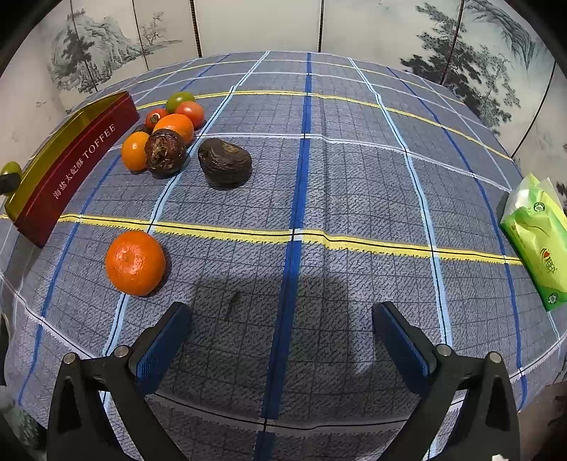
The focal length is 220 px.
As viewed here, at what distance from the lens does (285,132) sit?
0.626 ft

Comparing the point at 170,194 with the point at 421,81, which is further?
the point at 421,81

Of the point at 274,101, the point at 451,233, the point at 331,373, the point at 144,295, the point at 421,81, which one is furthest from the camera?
the point at 421,81

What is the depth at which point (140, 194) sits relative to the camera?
154 mm

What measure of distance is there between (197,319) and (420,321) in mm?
131

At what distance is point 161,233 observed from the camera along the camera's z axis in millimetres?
136

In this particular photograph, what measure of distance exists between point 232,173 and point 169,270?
0.075 meters

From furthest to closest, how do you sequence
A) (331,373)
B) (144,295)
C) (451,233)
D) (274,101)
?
(274,101)
(451,233)
(144,295)
(331,373)

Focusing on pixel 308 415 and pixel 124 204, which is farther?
pixel 124 204

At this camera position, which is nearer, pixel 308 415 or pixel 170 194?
pixel 308 415

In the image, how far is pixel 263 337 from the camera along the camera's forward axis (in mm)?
104

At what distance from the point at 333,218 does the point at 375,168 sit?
0.231ft

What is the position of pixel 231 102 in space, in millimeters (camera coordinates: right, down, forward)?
(-63, -174, 230)

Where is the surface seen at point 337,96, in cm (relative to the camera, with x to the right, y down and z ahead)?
(7.4, -19.4, 24.1)

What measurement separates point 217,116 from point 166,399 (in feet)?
0.863

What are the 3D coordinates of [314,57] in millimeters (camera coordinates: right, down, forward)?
(76, -426, 370)

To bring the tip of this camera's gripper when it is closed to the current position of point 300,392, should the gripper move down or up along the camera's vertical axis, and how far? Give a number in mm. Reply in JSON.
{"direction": "down", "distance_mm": 39}

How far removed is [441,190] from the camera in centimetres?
15.8

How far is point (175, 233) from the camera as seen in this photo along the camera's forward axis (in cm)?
13.6

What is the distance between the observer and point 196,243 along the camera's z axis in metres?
0.132

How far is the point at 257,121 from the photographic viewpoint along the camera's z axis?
203 millimetres

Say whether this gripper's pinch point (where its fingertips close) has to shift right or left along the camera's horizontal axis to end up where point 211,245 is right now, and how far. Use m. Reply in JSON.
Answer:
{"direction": "left", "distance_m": 0.046}

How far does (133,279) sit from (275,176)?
121mm

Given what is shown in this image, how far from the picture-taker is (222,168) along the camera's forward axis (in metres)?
0.134

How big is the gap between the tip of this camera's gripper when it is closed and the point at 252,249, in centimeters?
3.7

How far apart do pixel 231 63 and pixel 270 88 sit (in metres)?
0.214

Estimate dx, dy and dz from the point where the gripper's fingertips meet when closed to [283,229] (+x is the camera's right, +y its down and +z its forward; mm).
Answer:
(0, -43, 7)
